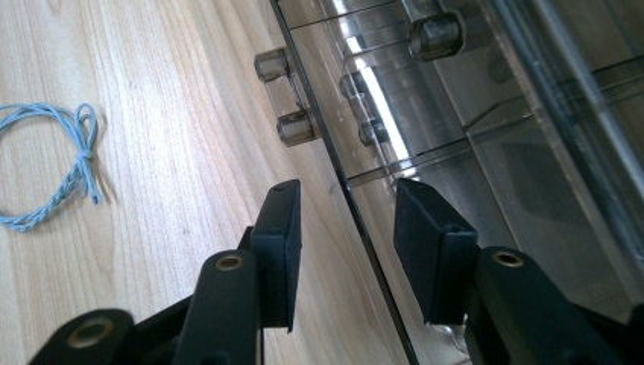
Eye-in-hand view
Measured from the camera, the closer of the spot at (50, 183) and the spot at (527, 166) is the spot at (527, 166).
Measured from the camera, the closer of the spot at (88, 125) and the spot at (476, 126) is the spot at (476, 126).
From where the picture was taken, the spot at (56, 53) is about seventeen centimetres away.
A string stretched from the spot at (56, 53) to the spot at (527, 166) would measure twenty-two centimetres.
